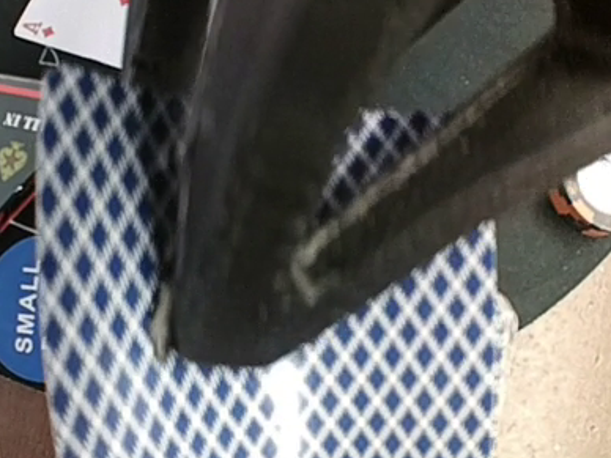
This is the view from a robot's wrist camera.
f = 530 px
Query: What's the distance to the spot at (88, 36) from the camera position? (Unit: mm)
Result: About 183mm.
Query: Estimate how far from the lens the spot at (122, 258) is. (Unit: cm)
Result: That's 5.3cm.
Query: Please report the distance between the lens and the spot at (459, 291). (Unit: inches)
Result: 2.5in, roughly.
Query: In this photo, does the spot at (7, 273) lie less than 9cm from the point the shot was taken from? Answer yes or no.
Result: No
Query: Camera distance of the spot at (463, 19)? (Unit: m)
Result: Roughly 0.193m from the viewpoint.
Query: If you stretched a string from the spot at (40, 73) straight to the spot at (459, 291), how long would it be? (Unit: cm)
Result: About 18.0cm apart.
